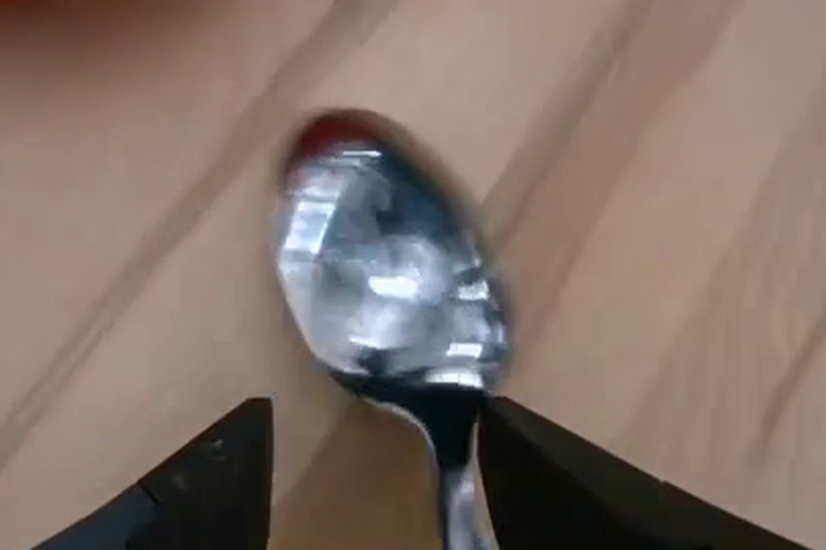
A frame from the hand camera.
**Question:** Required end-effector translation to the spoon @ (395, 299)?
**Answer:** Right 0.3 cm, then up 2.1 cm, then forward 1.1 cm

